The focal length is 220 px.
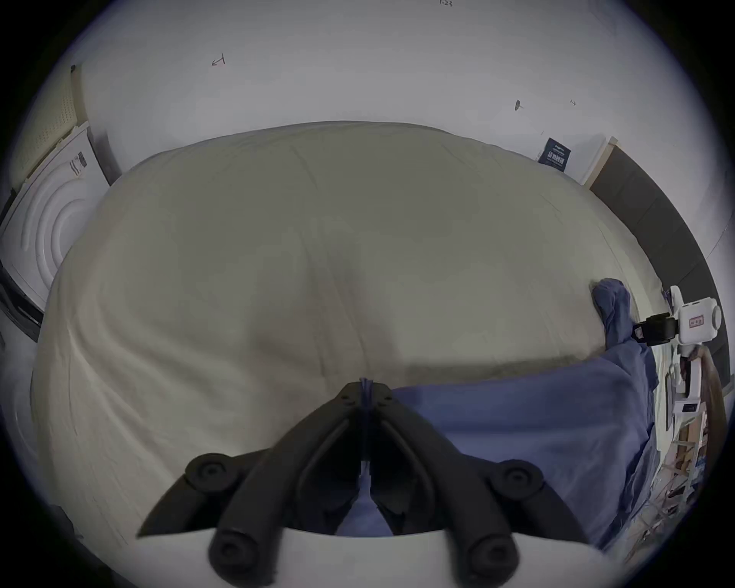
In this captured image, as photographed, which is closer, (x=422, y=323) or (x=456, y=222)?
(x=422, y=323)

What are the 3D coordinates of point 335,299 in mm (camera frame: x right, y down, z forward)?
(-27, 4, 185)

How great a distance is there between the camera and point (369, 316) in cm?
17.9

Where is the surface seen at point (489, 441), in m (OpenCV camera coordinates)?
(0.098, 0.119, 0.132)

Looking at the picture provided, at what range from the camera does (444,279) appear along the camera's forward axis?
0.680 feet

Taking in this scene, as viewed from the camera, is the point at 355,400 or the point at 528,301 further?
the point at 528,301

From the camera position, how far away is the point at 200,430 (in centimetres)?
11.3

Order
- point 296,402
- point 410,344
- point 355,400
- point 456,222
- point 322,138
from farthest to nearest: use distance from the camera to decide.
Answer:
point 322,138 → point 456,222 → point 410,344 → point 296,402 → point 355,400

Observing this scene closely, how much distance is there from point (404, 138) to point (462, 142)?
20.3cm

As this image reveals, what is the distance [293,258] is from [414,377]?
0.15 meters

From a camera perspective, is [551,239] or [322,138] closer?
[551,239]

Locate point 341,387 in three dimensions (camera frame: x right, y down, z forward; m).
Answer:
(-0.019, 0.067, 0.147)

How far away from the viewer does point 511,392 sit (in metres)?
0.15

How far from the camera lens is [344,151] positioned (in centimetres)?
35.8

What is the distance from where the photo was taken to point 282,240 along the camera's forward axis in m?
0.22

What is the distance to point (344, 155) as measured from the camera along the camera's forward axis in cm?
34.6

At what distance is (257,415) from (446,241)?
253 mm

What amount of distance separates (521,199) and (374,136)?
35.4 cm

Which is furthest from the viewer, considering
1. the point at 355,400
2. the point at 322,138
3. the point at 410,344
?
the point at 322,138

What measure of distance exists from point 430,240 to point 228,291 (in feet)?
0.72

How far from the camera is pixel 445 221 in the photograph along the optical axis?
25.9cm

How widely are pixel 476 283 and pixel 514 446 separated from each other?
16.5 cm

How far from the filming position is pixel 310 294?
0.18 meters
